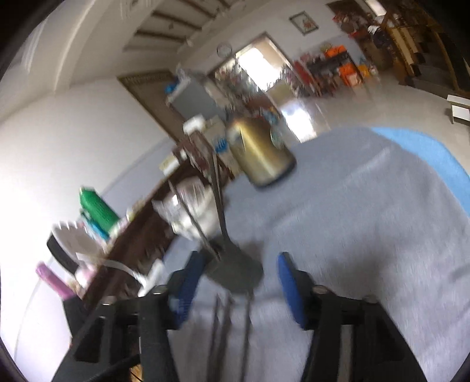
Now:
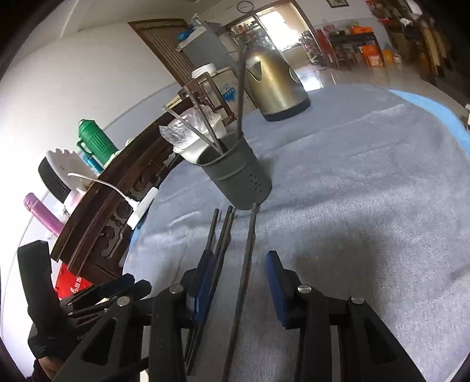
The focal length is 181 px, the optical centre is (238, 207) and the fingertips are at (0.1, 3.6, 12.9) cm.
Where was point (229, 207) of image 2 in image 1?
[227, 295]
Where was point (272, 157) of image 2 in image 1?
[263, 238]
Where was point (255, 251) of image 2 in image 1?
[252, 335]
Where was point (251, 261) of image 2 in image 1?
[249, 343]
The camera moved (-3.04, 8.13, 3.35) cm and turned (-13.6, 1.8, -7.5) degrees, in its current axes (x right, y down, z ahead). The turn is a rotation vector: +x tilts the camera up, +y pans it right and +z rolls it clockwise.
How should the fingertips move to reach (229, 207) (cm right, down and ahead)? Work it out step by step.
Match in image 1: (227, 295)
Lens distortion: too large to triangulate
Estimated depth: about 30.1 cm
Right of the camera = (x - centre x) * depth / focal length = (229 - 238) * 30.1 / 181 = -1.5 cm
Down from the camera = (y - centre y) * depth / focal length = (207 - 207) * 30.1 / 181 = 0.0 cm
Offset = (right, down, depth) - fingertips = (-1.5, 0.0, 30.1) - (0.1, 3.6, 12.9) = (-1.6, -3.6, 17.2) cm
Between the fingers? no
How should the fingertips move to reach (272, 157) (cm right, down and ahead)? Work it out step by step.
Match in image 1: (263, 238)
Lens distortion: too large to triangulate
Estimated depth: about 34.7 cm
Right of the camera: about 6.9 cm
Down from the camera: about -10.0 cm
Offset = (right, down, depth) - fingertips = (6.9, -10.0, 34.7) - (0.1, 3.6, 12.9) = (6.8, -13.6, 21.8) cm
Between the fingers? no
